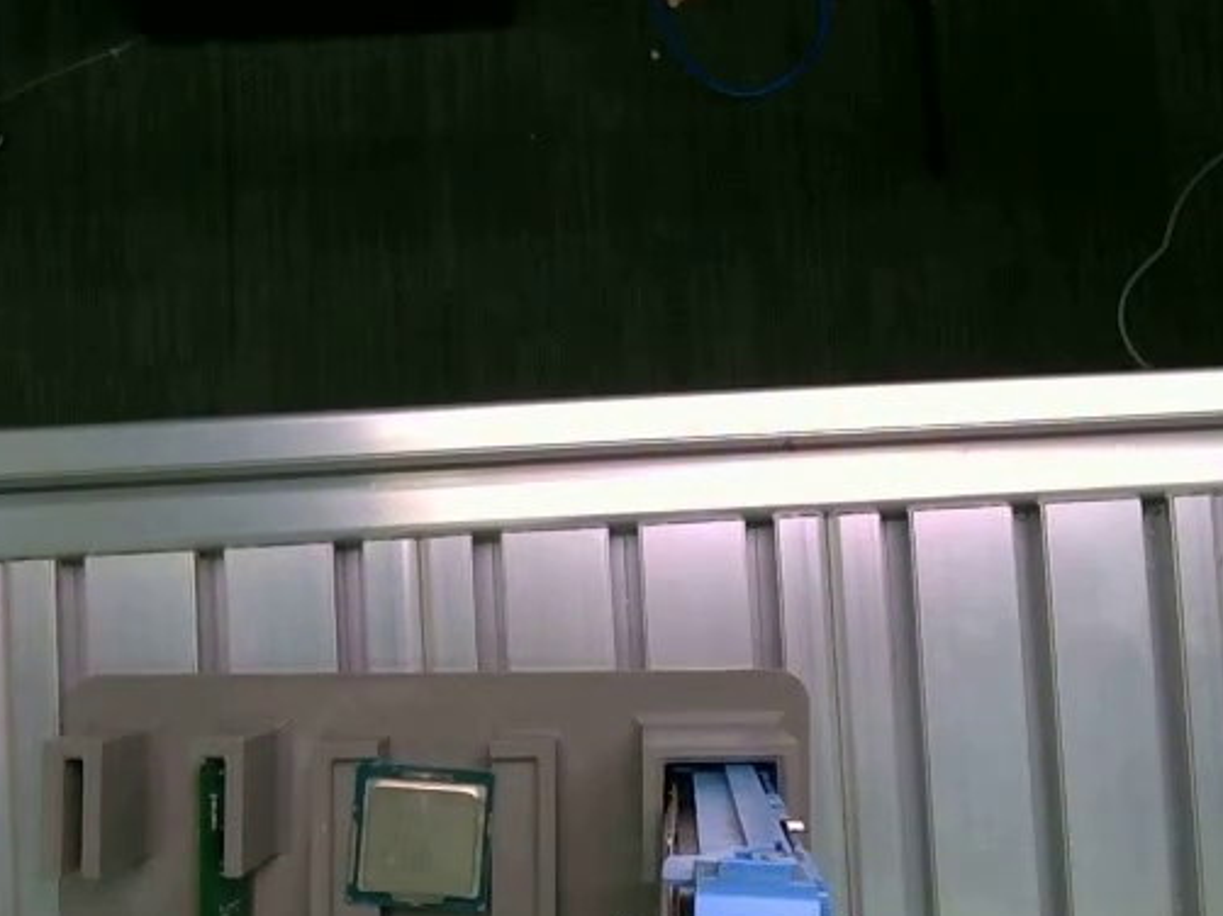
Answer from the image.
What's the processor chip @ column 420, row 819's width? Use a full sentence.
From the image, the width of the processor chip @ column 420, row 819 is estimated at 0.035 m.
